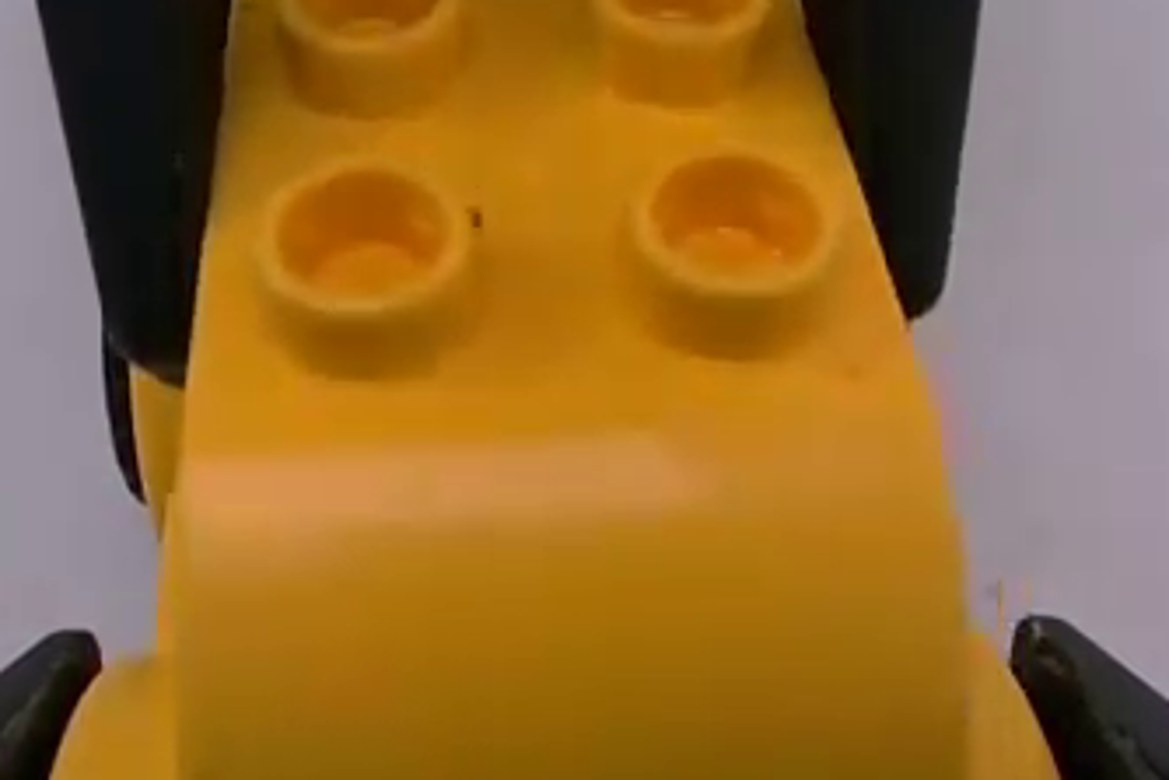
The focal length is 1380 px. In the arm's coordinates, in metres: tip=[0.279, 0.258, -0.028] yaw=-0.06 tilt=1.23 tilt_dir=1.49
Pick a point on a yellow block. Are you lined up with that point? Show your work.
Yellow block: pixel (561, 585)
Spot straight below the gripper: (563, 704)
Offset right in the picture ≈ -0.001 m
Offset up in the picture ≈ -0.013 m (as if seen from straight overhead; perspective puts the point's pixel above the landing spot)
Picture right, in the arm's axes = (cos(yaw), sin(yaw)) = (cos(-0.06), sin(-0.06)) = (0.998, -0.060)
Picture up, in the arm's axes = (-sin(yaw), cos(yaw)) = (0.060, 0.998)
Move = offset right × picture right + offset up × picture up = -0.001 × (0.998, -0.060) + (-0.013) × (0.060, 0.998) = (-0.002, -0.013) m
Target = tip + move = (0.279, 0.258) + (-0.002, -0.013) = (0.277, 0.245) m
Distance to move = √((-0.002)² + (-0.013)²) = 0.013 m
Lined up (within 0.02 m)? 0.013 < 0.02, so yes
